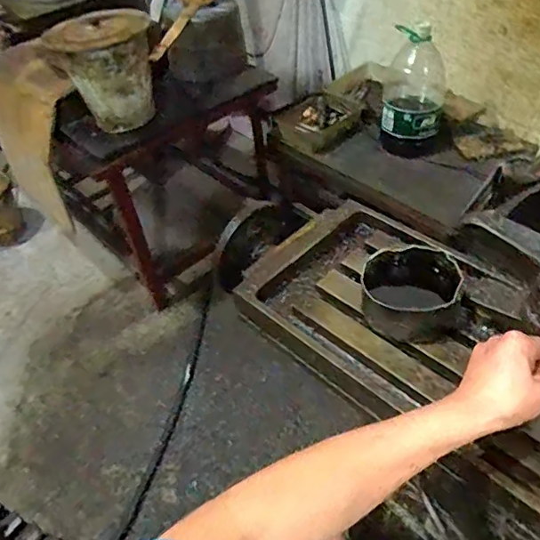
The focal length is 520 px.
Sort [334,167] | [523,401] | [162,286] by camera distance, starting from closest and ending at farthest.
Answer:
[523,401] < [334,167] < [162,286]

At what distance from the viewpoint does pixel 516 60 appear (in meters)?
1.62

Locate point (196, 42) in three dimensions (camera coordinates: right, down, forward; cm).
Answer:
(-21.1, -65.2, 145.1)

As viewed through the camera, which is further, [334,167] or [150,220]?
[150,220]

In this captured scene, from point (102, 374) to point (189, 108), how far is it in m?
0.89

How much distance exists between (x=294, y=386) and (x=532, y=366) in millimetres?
1160

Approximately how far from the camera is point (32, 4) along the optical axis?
1.36 m

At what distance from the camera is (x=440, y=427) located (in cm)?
40.4

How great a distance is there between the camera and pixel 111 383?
1647 mm

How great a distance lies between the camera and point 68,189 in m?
2.13

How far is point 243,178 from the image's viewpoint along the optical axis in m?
2.21

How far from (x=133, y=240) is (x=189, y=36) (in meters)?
0.71

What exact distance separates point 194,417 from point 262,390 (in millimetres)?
211

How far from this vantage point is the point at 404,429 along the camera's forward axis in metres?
0.40

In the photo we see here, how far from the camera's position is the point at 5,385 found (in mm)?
1700

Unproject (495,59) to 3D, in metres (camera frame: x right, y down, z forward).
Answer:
(0.737, -0.687, 1.634)

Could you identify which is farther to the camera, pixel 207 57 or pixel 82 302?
pixel 82 302

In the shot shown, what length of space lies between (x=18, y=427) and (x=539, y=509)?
1.51 metres

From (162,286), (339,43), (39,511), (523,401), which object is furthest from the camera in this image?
(339,43)

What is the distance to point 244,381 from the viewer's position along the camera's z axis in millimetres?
1571

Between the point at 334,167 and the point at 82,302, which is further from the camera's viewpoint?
the point at 82,302

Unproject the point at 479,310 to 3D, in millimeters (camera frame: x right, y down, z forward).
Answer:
(240, 46, 587)

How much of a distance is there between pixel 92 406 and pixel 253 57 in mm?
1457
